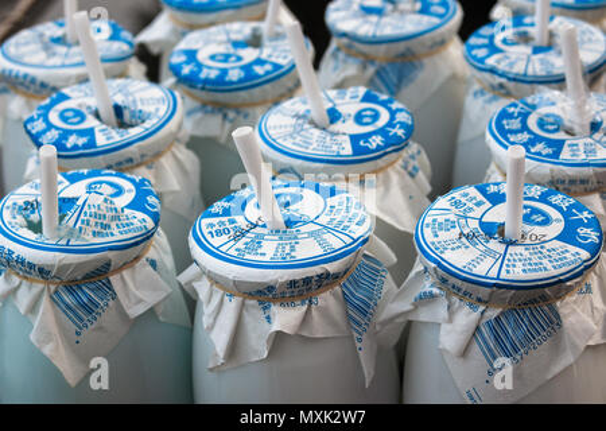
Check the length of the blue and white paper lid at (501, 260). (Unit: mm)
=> About 60 millimeters.
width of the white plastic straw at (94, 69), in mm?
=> About 7 millimeters.
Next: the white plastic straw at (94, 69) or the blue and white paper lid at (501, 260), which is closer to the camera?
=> The blue and white paper lid.
